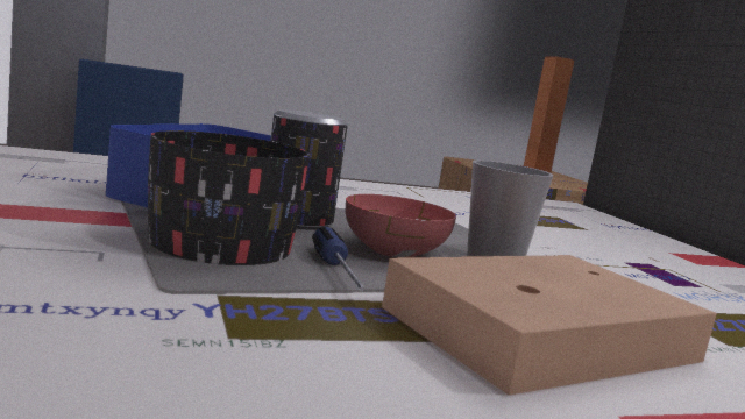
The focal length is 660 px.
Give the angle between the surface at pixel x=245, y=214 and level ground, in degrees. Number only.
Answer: 87
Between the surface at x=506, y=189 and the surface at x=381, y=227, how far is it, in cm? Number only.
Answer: 11.4
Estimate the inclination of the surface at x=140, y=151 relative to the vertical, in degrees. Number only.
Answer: 0
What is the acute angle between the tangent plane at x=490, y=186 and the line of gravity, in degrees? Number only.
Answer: 7
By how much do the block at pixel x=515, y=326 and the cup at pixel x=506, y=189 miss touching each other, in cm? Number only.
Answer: 4.2
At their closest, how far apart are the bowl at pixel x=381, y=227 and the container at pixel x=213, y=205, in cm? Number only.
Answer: 4.6
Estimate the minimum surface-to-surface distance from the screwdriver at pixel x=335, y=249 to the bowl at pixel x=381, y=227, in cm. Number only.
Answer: 1.7
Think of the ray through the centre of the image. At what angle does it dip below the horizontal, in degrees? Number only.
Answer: 11
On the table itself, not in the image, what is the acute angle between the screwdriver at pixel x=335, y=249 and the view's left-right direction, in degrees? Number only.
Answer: 74
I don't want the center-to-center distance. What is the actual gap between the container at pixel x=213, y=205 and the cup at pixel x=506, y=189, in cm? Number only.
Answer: 15.1
